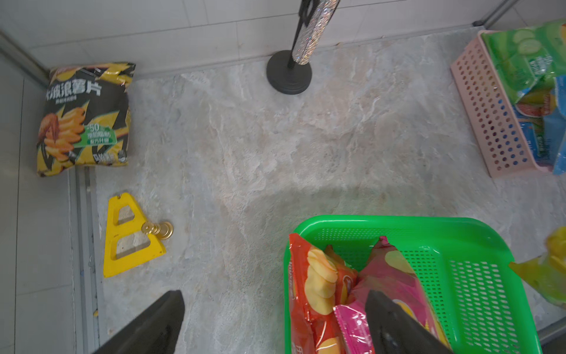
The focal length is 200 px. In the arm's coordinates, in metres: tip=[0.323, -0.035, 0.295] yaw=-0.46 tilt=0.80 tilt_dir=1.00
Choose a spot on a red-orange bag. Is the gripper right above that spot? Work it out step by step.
Red-orange bag: at (321, 278)
Going straight down, the gripper lands at: (257, 266)
Offset right in the image ≈ 0.063 m
Offset up in the image ≈ -0.003 m
Image right, in the arm's axes = (cos(yaw), sin(yaw)) = (cos(-0.46), sin(-0.46)) = (0.896, -0.444)
Image up, in the arm's axes = (-sin(yaw), cos(yaw)) = (0.444, 0.896)
Move = offset right × image right + offset up × image up = 0.063 × (0.896, -0.444) + (-0.003) × (0.444, 0.896) = (0.055, -0.031) m
New position = tip + move = (0.323, -0.035) + (0.055, -0.031) = (0.378, -0.066) m
Distance to move = √(0.055² + (-0.031)²) = 0.063 m
Lined up (within 0.02 m)? 0.063 ≥ 0.02, so no
